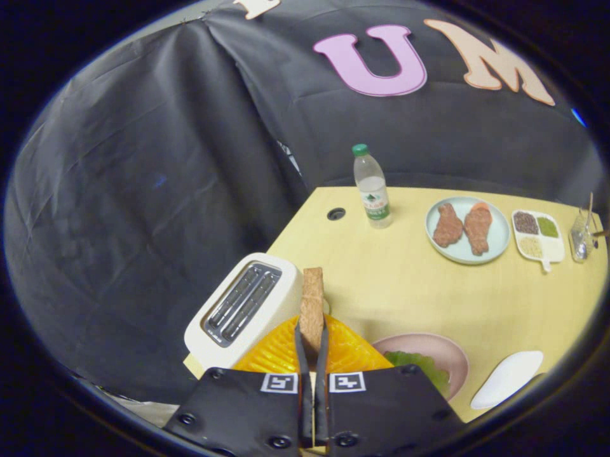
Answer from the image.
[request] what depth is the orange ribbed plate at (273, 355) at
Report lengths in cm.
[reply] 8.4 centimetres
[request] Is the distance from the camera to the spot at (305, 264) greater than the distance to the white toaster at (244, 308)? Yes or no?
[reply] yes
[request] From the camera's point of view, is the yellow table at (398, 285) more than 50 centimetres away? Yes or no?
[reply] no
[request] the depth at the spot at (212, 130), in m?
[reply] 0.590 metres
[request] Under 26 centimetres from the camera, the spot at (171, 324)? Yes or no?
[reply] no
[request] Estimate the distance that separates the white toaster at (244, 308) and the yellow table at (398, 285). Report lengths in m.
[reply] 0.275 metres
